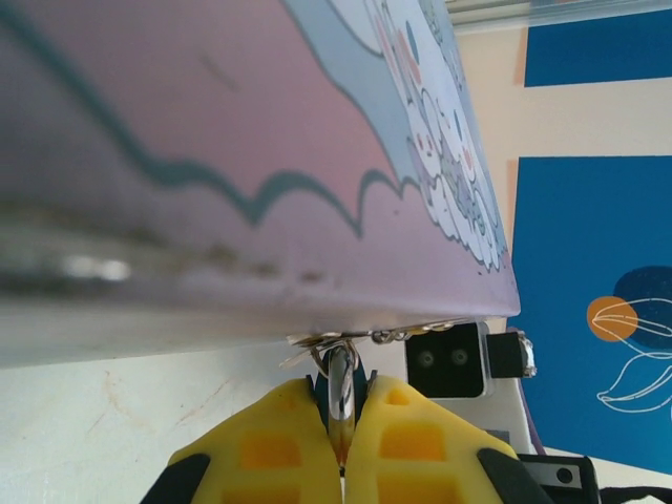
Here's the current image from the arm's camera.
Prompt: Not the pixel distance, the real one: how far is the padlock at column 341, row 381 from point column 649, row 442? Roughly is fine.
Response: Approx. 65 cm

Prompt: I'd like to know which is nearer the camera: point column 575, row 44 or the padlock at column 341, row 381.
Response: The padlock at column 341, row 381

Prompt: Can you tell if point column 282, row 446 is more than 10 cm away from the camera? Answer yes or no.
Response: No

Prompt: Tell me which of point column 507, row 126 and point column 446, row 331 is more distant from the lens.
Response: Point column 507, row 126

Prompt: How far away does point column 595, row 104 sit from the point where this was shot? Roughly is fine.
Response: Approx. 60 cm

